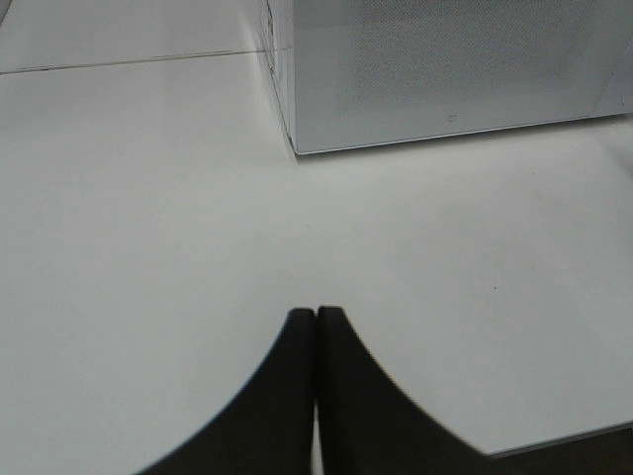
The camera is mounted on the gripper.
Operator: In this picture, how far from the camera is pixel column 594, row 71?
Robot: The camera is 51.2 centimeters from pixel column 594, row 71.
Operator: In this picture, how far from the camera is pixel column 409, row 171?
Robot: The camera is 53.0 centimeters from pixel column 409, row 171.
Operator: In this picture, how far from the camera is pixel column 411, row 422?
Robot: The camera is 7.1 centimeters from pixel column 411, row 422.
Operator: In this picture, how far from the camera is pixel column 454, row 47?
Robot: The camera is 45.4 centimeters from pixel column 454, row 47.
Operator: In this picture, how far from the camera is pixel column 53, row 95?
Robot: The camera is 63.5 centimeters from pixel column 53, row 95.
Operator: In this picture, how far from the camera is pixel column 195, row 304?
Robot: The camera is 41.7 centimeters from pixel column 195, row 304.
